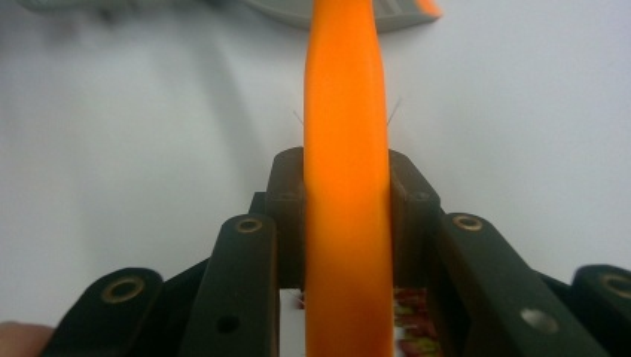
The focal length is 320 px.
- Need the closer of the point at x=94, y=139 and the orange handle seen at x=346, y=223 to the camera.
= orange handle seen at x=346, y=223
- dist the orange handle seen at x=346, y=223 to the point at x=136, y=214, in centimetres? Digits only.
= 15.9
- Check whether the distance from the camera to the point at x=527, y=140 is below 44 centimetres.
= yes
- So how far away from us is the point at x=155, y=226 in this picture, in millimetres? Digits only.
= 184
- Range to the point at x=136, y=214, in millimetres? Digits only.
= 185
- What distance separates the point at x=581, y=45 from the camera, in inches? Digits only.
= 9.6
